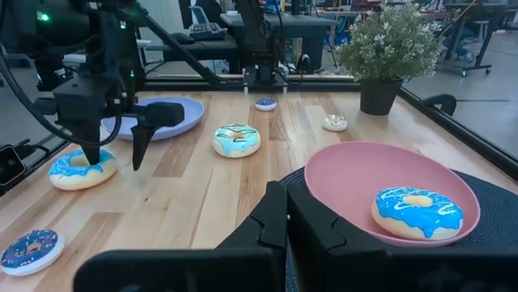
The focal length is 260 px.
Prompt: How far must I translate sideways so my jaws align with the dark blue sprinkled donut at (x=38, y=240), in inches?
Response: 9.1 to the left

Prompt: In the direction the gripper is pointing, how far off is the pink plate at (x=353, y=169), in inches? Just the number.
Response: 9.7

Prompt: vertical offset, wrist-cam image, gripper line to the dark blue sprinkled donut at (x=38, y=240)
Use inches.
Response: 4.8 down

Prompt: With respect to the gripper, is the pink plate at (x=353, y=169) located on the left or on the right?
Response: right

Prompt: Looking down the gripper's axis, how far ahead of the tips is the dark blue sprinkled donut at (x=38, y=240), in inches? Just the number.
Response: 4.4

